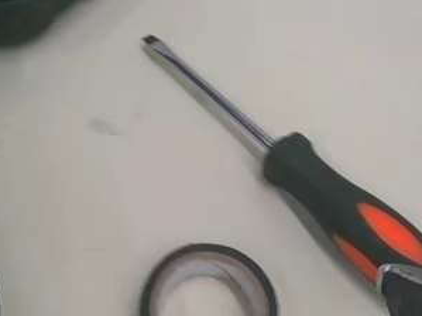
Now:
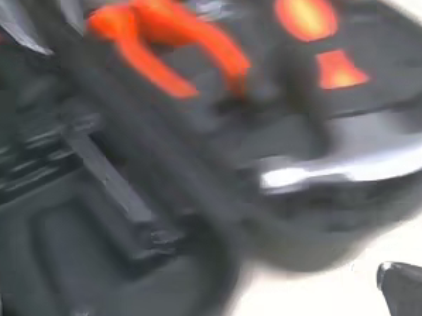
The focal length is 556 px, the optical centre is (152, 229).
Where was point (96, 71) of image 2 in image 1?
out of view
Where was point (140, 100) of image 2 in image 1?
out of view
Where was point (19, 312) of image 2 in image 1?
out of view
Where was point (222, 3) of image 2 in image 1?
out of view
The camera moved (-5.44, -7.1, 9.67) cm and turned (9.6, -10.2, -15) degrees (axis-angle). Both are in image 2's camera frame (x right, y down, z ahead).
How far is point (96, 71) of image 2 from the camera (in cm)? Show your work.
Same point in image 1: out of view, so can't triangulate
Depth by eye: about 25.0 cm
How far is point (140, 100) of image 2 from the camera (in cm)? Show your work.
Same point in image 1: out of view, so can't triangulate
Depth by eye: about 23.9 cm
